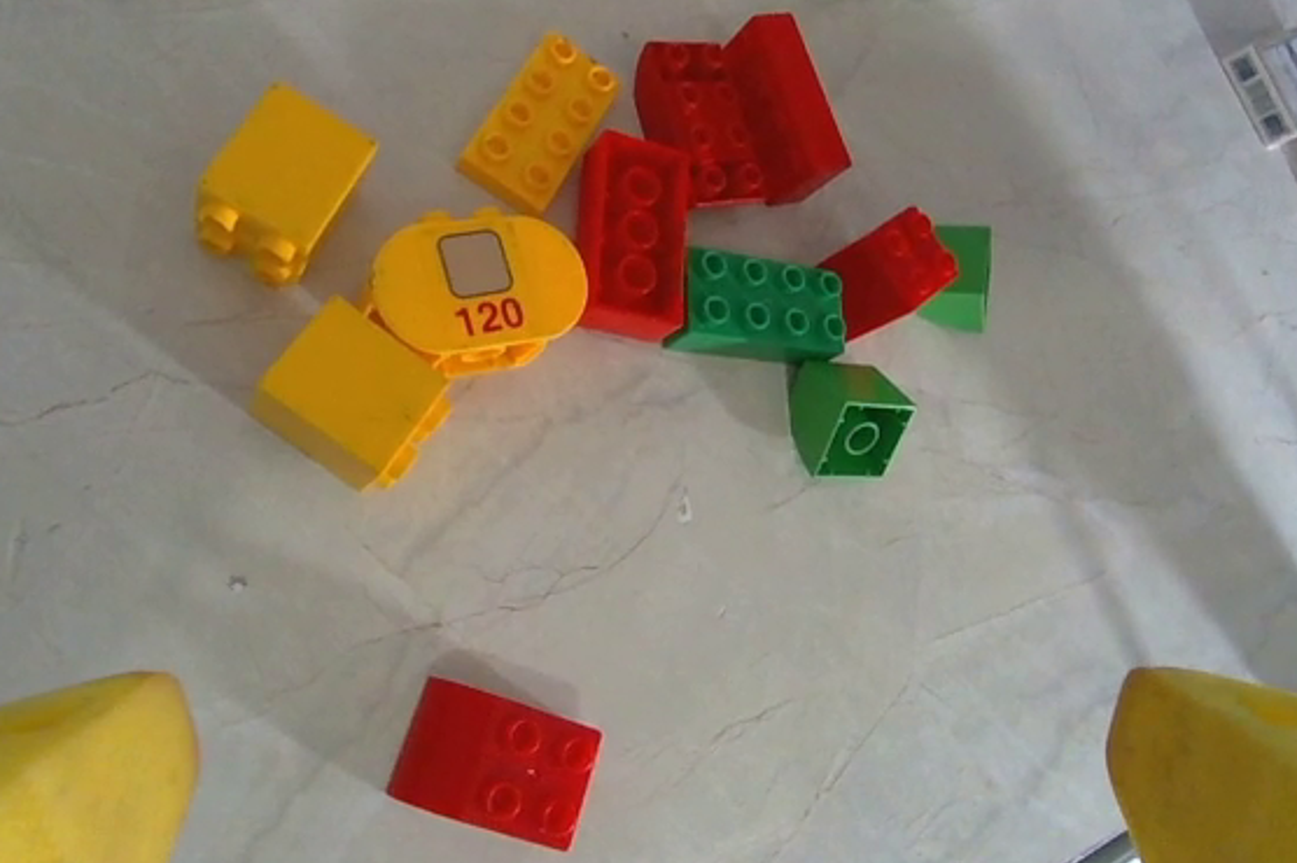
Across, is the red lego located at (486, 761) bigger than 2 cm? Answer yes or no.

yes

